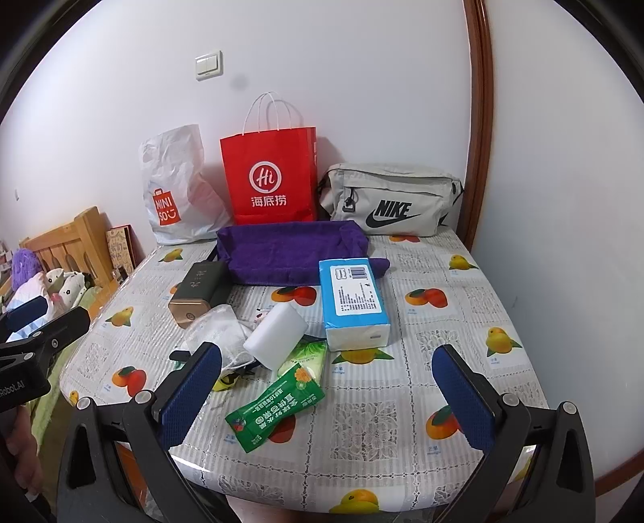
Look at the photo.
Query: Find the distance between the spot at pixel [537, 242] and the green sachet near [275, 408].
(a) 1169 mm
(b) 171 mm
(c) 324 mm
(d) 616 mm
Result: d
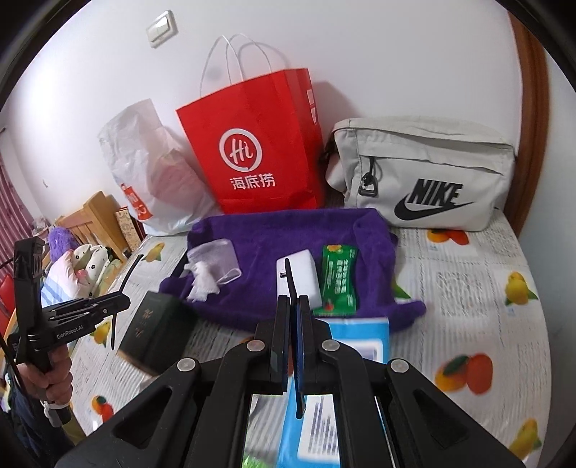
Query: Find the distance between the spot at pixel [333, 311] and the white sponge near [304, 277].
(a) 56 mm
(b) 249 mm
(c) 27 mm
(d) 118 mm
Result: a
